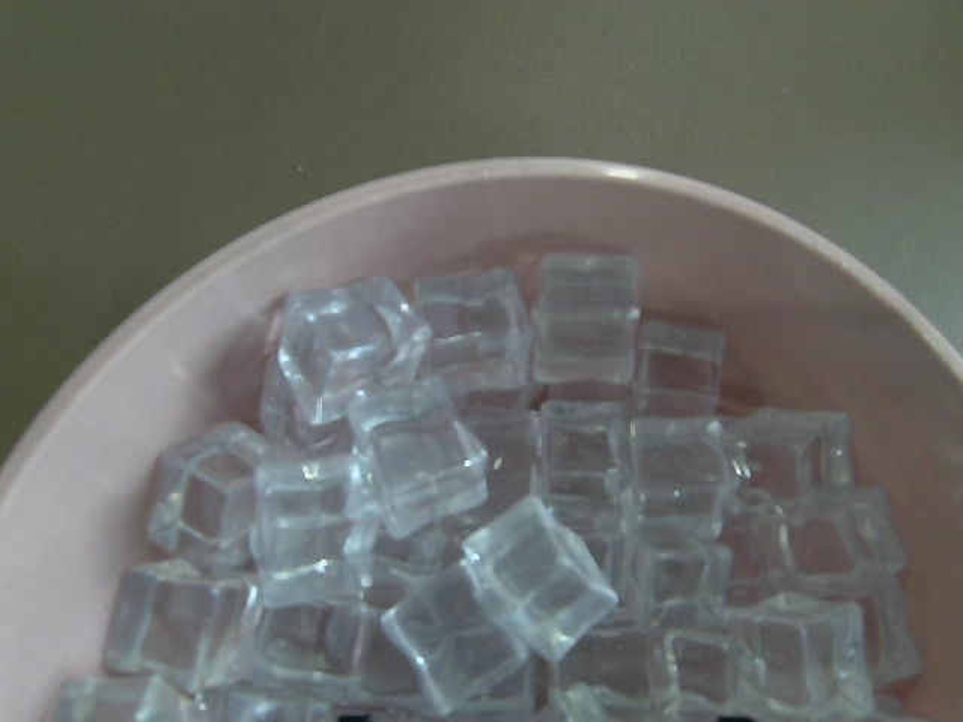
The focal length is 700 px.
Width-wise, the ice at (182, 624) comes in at 29 mm.
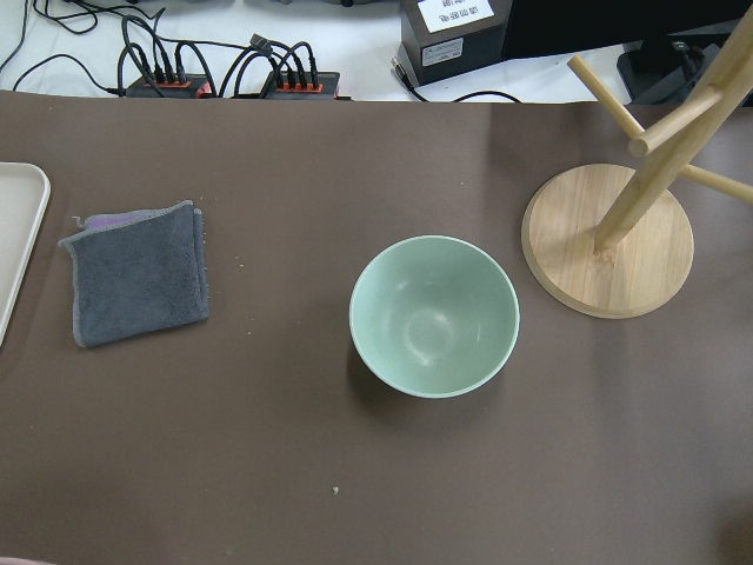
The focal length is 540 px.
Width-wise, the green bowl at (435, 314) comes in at 133 mm.
